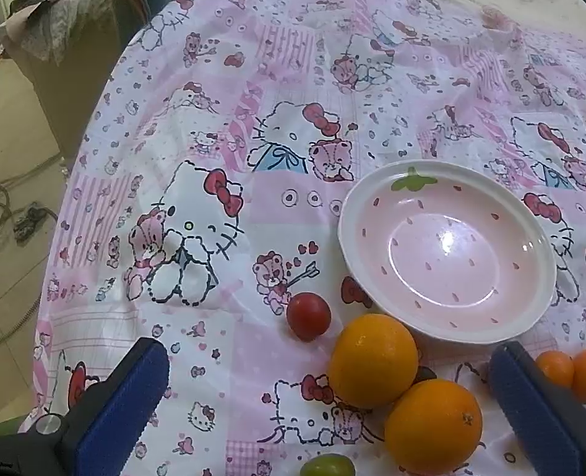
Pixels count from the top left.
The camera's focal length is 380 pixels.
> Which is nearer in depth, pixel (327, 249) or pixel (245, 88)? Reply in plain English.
Pixel (327, 249) is nearer.
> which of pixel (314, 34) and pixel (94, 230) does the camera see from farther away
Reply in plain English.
Pixel (314, 34).
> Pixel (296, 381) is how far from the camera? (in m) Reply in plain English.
0.247 m.
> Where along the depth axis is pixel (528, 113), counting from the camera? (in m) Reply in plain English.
Roughly 0.450 m from the viewpoint.
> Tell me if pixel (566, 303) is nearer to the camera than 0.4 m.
yes
